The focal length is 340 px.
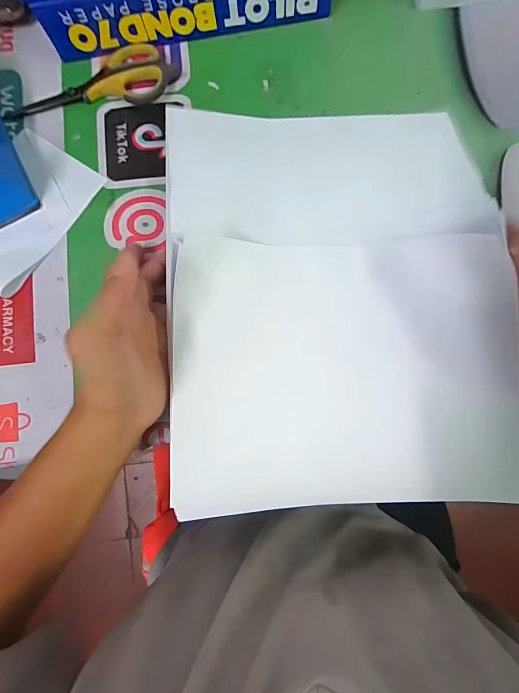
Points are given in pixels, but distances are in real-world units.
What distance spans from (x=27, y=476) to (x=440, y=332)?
0.32 metres

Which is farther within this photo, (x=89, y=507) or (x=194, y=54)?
(x=194, y=54)

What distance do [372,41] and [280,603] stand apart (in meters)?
0.51

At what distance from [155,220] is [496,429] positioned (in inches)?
13.59

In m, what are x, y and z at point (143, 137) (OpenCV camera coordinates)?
(-0.113, -0.203, 0.355)

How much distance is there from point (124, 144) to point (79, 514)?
0.34 meters

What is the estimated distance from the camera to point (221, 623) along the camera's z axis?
0.21 meters

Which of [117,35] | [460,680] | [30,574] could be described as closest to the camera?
[460,680]

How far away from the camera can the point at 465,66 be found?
1.170 feet

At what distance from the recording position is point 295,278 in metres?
0.30

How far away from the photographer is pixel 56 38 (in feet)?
1.16

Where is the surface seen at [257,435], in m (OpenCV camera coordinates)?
(0.000, 0.078, 0.291)

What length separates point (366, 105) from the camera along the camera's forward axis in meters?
0.35

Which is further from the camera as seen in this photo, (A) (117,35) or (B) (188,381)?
(A) (117,35)

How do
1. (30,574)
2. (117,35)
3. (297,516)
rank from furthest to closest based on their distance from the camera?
(117,35) → (297,516) → (30,574)

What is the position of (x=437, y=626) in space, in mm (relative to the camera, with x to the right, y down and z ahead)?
(112, 177, 202)

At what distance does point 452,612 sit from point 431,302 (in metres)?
0.22

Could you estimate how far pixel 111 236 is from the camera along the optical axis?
336mm

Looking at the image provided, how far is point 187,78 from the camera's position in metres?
0.37

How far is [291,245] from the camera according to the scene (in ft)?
0.97

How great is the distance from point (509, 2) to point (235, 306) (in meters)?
0.43

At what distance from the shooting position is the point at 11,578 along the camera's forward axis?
9.46 inches

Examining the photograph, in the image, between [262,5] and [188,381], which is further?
[262,5]
